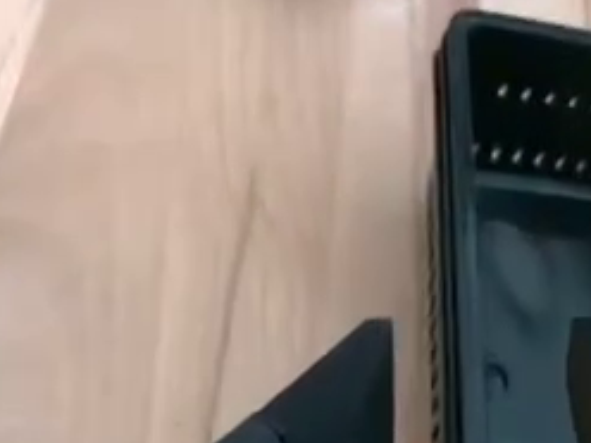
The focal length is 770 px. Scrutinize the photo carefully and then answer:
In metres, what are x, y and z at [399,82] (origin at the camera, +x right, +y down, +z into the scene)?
(0.034, -0.046, 0.251)

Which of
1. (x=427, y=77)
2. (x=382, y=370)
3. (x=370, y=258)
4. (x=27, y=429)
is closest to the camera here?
(x=382, y=370)

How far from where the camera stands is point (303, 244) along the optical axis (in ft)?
0.73

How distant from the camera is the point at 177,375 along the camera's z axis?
0.659 feet

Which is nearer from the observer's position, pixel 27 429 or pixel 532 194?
pixel 27 429

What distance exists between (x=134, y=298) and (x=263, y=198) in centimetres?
4.5

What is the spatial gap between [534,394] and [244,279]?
3.34 inches

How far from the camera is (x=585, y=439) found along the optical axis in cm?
9.3

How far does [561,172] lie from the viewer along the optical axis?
8.80 inches

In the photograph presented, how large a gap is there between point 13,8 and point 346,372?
0.20 metres

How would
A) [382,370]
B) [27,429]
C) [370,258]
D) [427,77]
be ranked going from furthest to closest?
[427,77], [370,258], [27,429], [382,370]

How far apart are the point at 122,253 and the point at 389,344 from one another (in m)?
0.13

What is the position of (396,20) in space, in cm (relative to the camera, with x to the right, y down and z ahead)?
(3.5, -6.9, 26.2)

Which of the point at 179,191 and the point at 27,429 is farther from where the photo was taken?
the point at 179,191

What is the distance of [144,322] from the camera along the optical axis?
0.21 m

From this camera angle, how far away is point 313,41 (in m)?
0.25

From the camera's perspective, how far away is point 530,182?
0.742 ft

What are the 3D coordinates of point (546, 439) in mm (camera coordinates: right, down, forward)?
(67, 58, 198)

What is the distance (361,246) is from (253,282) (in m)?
0.03

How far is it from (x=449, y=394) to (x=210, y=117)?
0.402 feet

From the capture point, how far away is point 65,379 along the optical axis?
0.646ft

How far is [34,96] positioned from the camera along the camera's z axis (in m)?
0.23

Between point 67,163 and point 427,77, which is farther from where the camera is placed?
point 427,77
